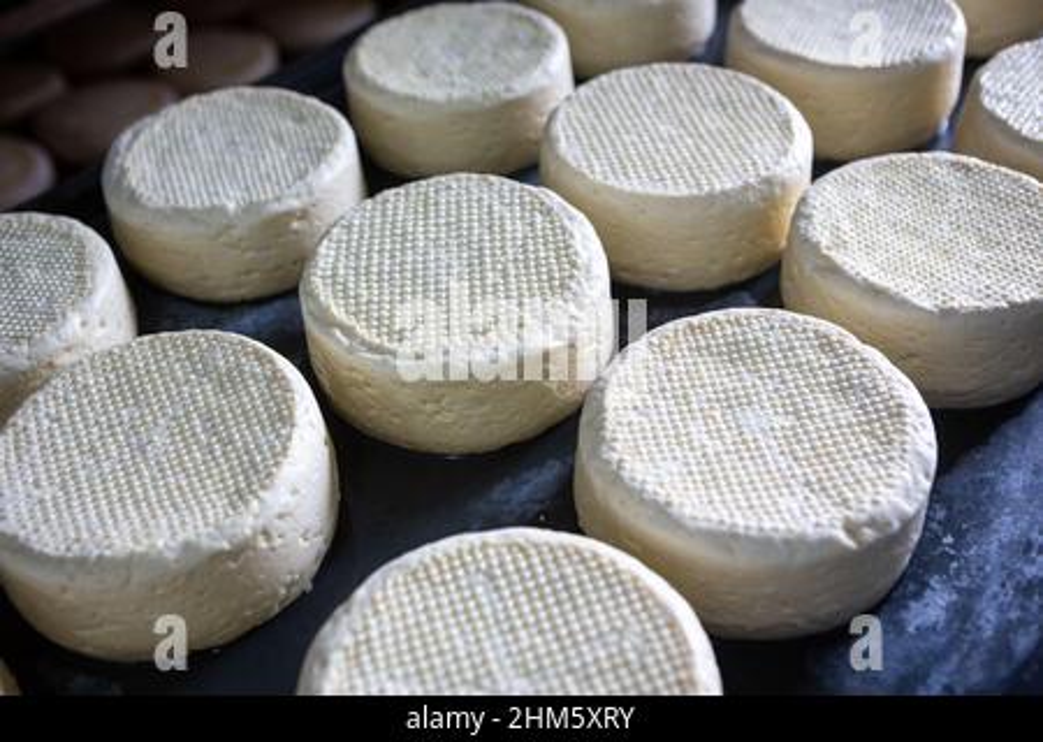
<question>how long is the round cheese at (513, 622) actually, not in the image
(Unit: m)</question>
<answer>0.113 meters</answer>
